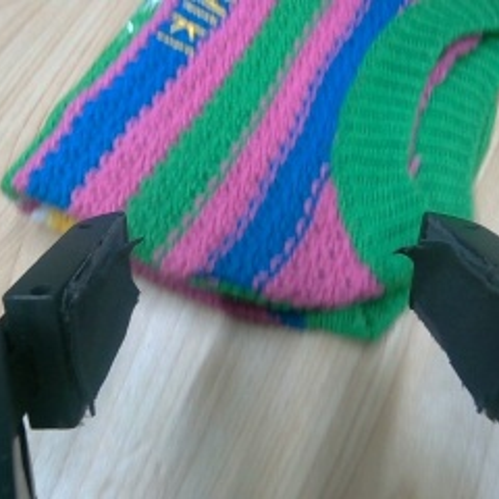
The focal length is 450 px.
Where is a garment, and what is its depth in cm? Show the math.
Location: (269, 156)
Edge pixels: (102, 58), (470, 190)
Size in pixels = √((470 - 102)² + (190 - 58)²) = 391 px
Actual size ≈ 12.4 cm
Depth = focal length · actual size / size in pixels = 450 · 12.4 / 391 = 14.3 cm
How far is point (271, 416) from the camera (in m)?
0.12
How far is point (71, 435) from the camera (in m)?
0.12
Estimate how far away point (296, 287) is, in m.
0.12
